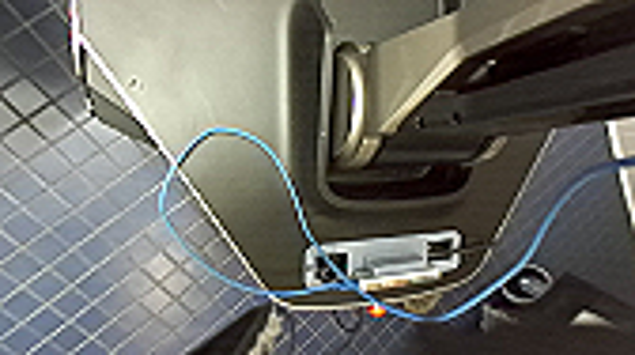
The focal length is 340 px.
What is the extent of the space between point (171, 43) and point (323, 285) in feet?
1.00

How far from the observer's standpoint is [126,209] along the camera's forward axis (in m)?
0.65

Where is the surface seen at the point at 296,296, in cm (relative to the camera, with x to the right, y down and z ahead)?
(-1.9, 12.9, 39.9)

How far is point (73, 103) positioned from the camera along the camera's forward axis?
58.2 centimetres

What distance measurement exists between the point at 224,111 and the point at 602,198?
4.006ft

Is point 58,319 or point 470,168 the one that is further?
point 58,319

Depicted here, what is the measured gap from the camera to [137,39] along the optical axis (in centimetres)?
32.2

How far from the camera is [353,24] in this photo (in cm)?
42.4

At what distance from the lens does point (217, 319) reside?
0.74 metres

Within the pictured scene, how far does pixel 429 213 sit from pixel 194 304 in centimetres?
53.3

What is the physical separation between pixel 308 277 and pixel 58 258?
515 mm

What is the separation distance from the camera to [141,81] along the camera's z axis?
12.91 inches

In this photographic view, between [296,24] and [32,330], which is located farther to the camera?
[32,330]

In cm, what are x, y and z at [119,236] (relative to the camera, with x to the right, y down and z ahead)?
(-37.4, 9.5, 65.0)

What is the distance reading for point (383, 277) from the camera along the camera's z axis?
396 millimetres

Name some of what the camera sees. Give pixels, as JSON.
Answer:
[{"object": "thin blue cable", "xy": [228, 141]}]

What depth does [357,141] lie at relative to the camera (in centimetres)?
31.7

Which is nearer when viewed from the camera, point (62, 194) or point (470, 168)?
point (470, 168)
